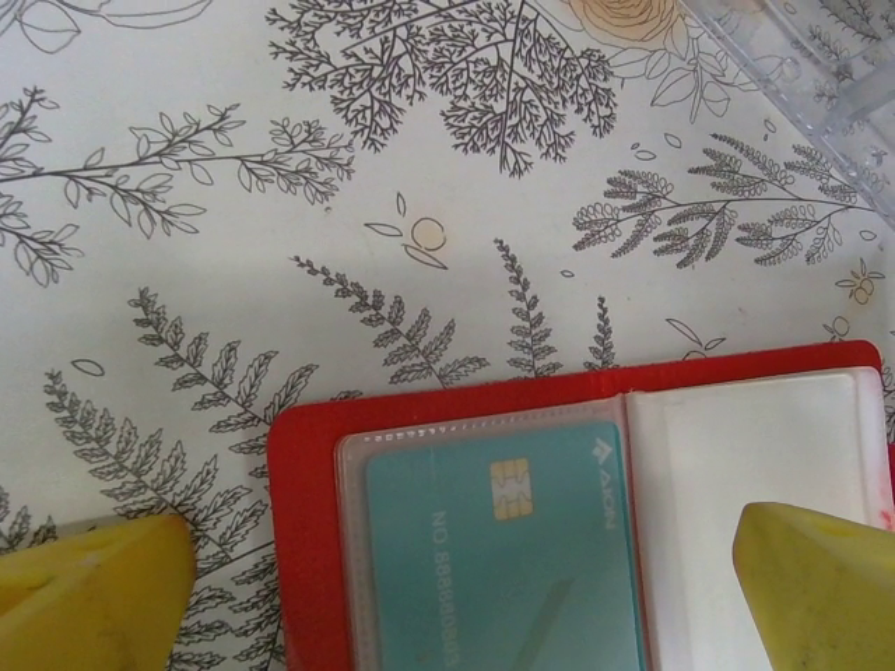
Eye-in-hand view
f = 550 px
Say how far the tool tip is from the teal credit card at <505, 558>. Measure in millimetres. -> I'd put it at 14 mm.
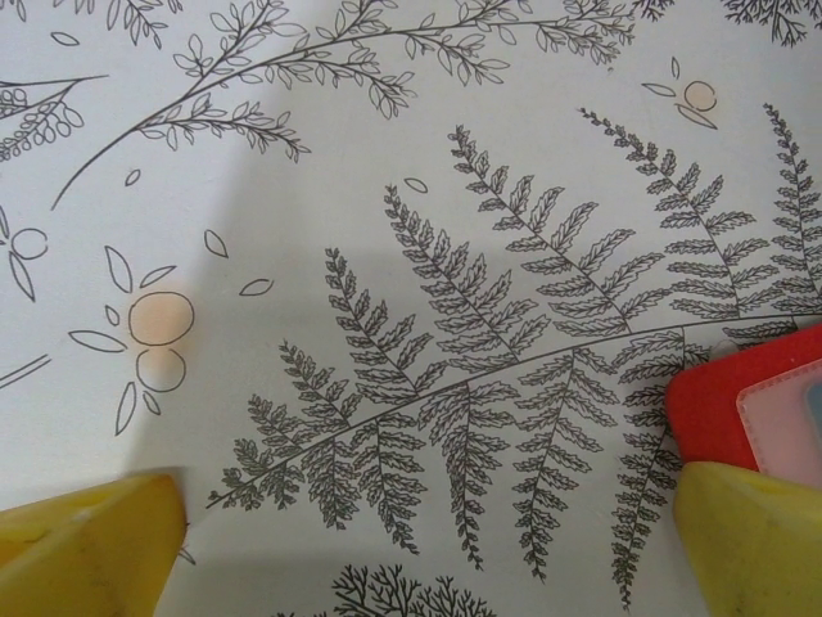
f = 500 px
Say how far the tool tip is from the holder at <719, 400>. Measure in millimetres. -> I'd put it at 59 mm.
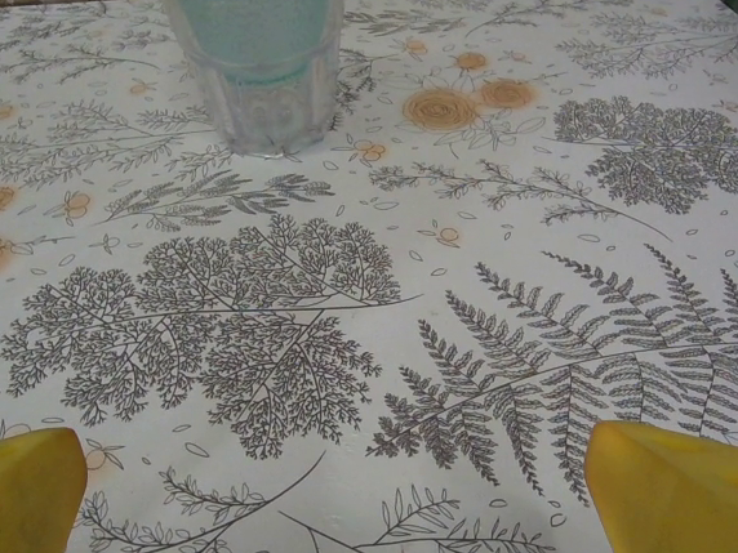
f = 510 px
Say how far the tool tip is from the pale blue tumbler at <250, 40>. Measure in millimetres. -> I'd put it at 177 mm.
